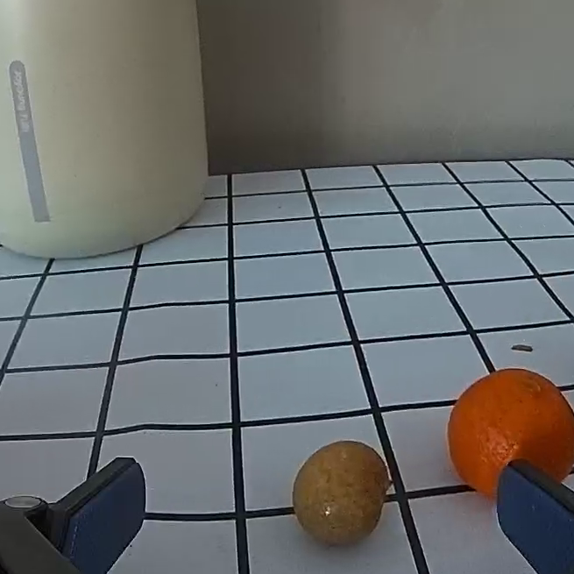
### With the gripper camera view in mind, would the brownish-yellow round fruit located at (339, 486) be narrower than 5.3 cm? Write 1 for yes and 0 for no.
1

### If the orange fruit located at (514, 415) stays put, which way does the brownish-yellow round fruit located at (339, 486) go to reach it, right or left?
right

